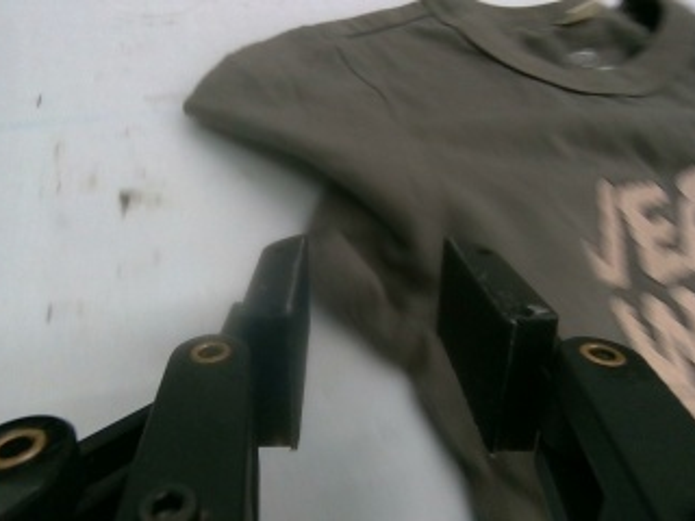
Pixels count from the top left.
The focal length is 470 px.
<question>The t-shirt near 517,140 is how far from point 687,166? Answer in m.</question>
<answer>approx. 0.075 metres</answer>
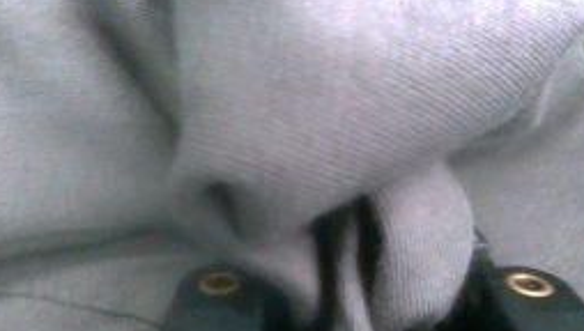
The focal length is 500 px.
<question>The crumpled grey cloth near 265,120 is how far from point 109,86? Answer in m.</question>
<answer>approx. 0.042 metres</answer>
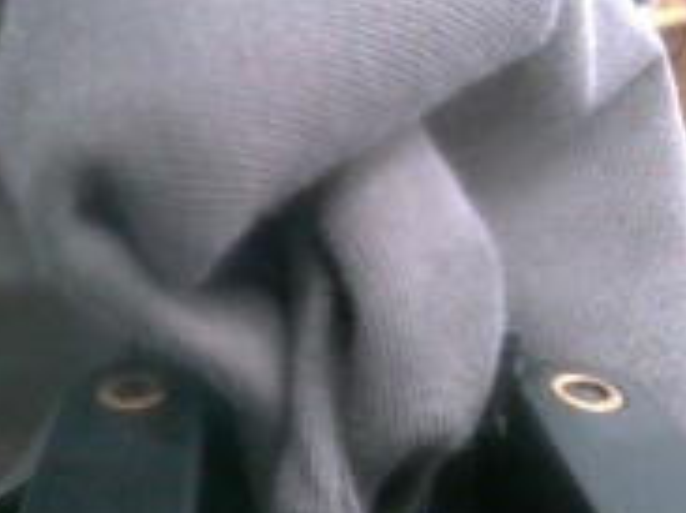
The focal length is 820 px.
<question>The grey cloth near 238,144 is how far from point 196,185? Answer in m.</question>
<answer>approx. 0.005 metres</answer>
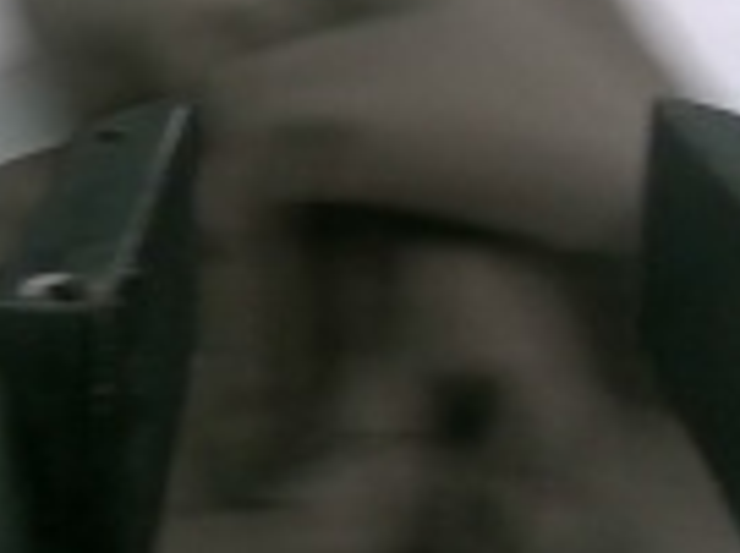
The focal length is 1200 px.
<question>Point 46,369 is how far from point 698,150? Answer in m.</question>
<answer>approx. 0.052 metres</answer>
